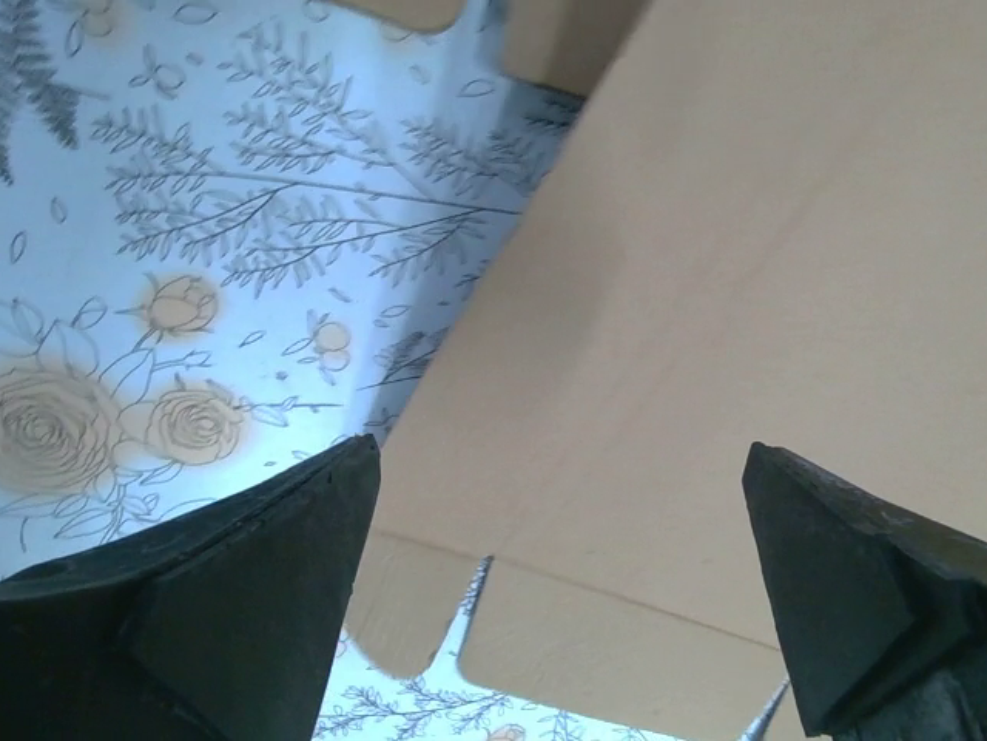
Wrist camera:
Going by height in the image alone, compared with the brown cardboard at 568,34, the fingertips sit lower.
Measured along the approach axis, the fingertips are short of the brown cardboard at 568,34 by 12 centimeters.
